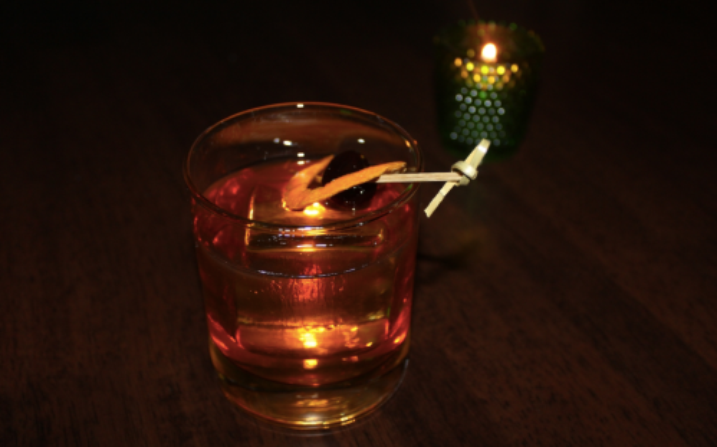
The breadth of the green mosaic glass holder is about seven centimetres.
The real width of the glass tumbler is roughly eight centimetres.
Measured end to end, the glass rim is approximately eight centimetres.
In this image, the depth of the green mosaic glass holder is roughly fifty-six centimetres.
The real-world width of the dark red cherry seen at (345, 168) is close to two centimetres.
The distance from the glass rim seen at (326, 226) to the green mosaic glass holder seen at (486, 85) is twenty-four centimetres.
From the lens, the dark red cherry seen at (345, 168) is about thirty-nine centimetres away.
